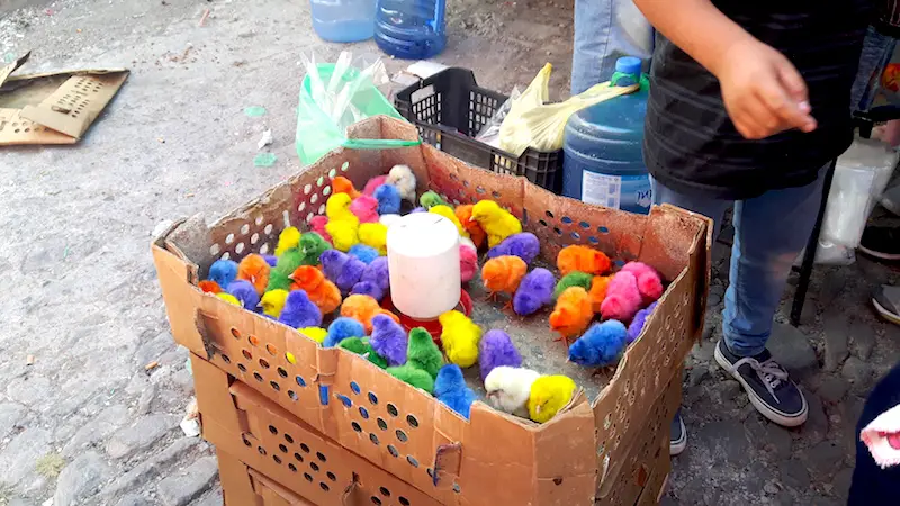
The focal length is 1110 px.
[request] Tell me if the white plastic object seen at 424,264 would slide into a 0.08 metres opening without touching the sides.
[reply] no
[request] Tell me if the black sneaker seen at 766,386 would slide into a 0.057 metres opening without touching the sides.
[reply] no
[request] Next: overall length of the white plastic object seen at 424,264.
[reply] From one end to the other, the white plastic object seen at 424,264 is roughly 0.19 metres.
[request] Of the two, the white plastic object seen at 424,264 and the blue water jug seen at 610,147, which is closest to the camera?
[reply] Between the white plastic object seen at 424,264 and the blue water jug seen at 610,147, the one that comes first in depth is the white plastic object.
